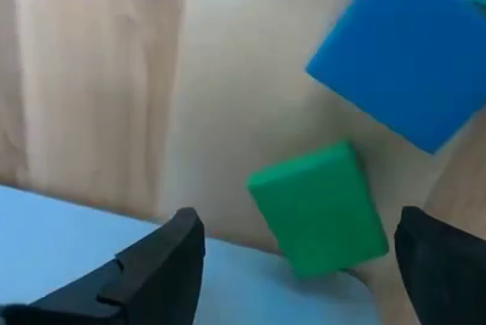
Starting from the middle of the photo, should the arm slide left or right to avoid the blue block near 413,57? left
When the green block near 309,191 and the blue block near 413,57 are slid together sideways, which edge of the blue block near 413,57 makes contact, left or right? left
